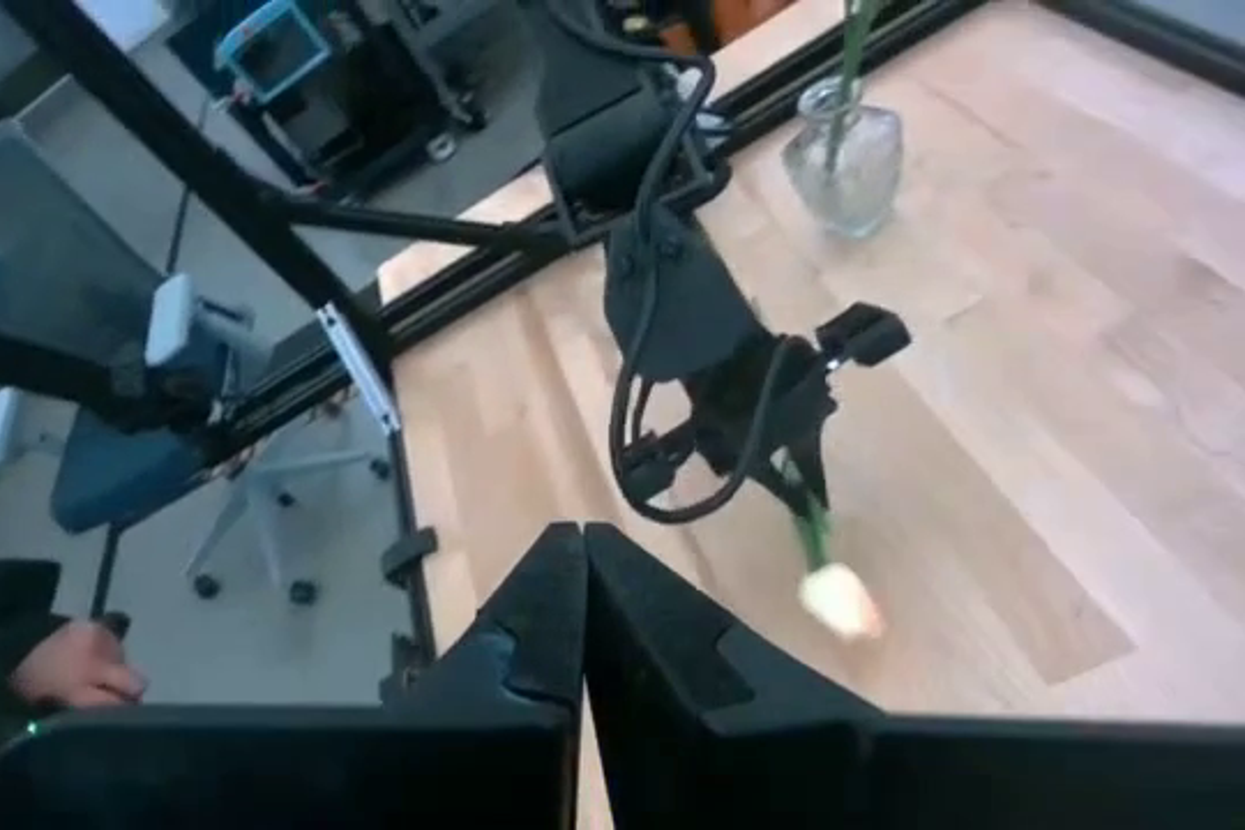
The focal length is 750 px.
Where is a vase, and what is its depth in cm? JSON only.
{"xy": [842, 153], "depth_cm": 57.9}
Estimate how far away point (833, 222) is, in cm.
64.0
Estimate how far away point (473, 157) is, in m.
2.729
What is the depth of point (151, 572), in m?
2.345
